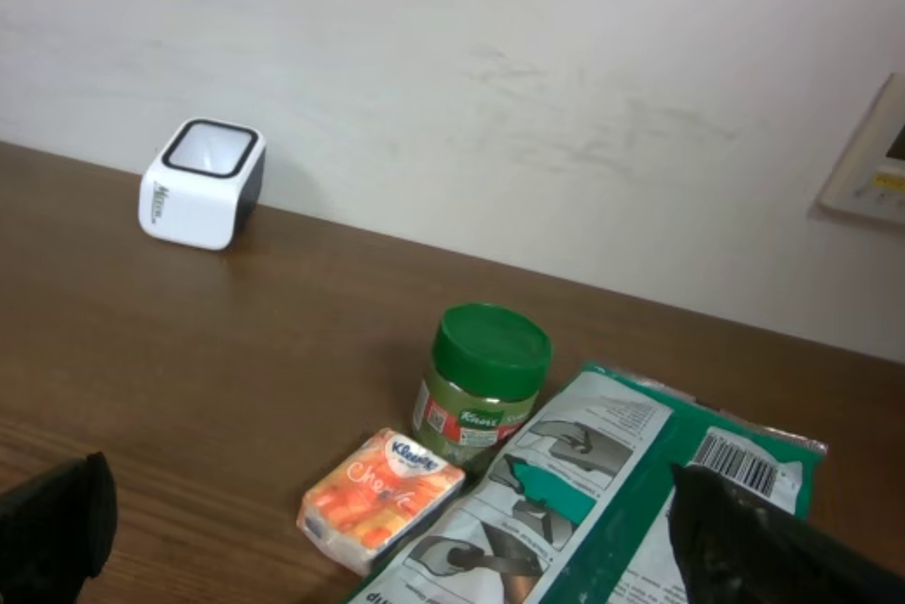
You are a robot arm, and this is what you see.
**Question:** What up/down adjustment of the end effector, in its own frame, centers it on the green packet?
[A] down 133 mm
[B] up 133 mm
**Answer:** A

**Question:** How far must the fingertips go to be at the small orange tissue pack?
[A] 104 mm
[B] 415 mm
[C] 208 mm
[D] 829 mm
**Answer:** C

**Question:** does the gripper need to shift right to line up with the green packet
[A] Yes
[B] No
**Answer:** A

